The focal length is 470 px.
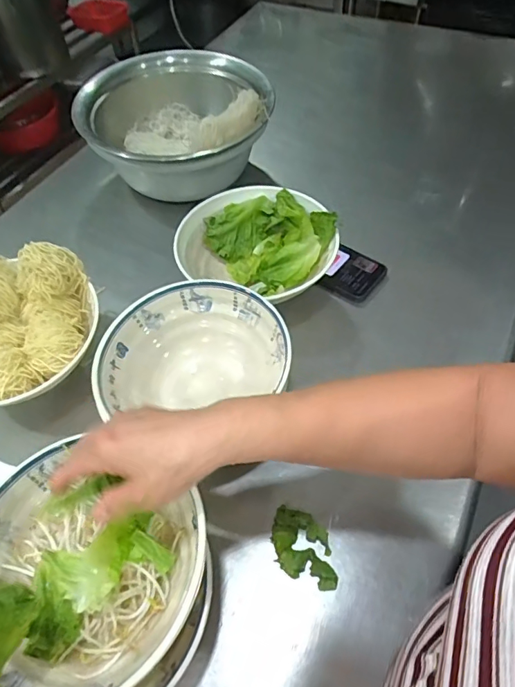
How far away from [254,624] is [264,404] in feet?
0.865

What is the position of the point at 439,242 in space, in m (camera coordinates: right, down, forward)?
(0.282, -0.156, 0.732)

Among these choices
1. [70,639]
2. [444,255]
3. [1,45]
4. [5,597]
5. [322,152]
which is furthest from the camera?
[1,45]

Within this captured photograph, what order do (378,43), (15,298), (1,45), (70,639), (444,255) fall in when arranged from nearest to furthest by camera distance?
(70,639), (15,298), (444,255), (378,43), (1,45)

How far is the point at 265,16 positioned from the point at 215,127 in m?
0.897

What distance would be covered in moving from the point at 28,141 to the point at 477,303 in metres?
1.850

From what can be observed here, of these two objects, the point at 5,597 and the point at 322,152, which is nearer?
the point at 5,597

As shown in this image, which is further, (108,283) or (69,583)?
(108,283)

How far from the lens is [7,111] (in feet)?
5.999

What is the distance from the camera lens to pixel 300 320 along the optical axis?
2.135 feet

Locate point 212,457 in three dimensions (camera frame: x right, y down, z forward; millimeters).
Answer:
(-31, 78, 325)

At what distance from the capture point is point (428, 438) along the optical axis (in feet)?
1.075

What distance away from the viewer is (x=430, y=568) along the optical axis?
0.482 metres

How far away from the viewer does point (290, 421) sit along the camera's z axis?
32.8 centimetres

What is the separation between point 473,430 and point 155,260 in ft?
1.893

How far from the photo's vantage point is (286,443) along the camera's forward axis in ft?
1.083

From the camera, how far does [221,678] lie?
17.22 inches

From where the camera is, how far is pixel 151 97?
2.828 ft

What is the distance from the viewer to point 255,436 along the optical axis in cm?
32.7

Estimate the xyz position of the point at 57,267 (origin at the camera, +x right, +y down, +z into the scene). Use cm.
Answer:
(-24.9, -9.4, 58.5)

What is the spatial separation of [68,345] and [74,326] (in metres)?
0.037

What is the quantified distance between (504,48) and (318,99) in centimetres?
48.2

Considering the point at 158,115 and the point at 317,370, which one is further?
the point at 158,115
